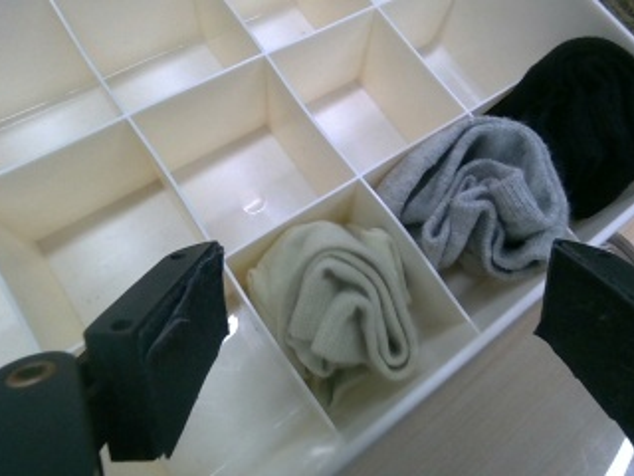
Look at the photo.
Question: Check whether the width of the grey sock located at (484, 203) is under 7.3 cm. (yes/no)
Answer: yes

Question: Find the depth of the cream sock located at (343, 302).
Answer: Estimated at 11.7 cm.

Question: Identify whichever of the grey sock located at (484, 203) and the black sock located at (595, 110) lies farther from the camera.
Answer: Looks like the black sock.

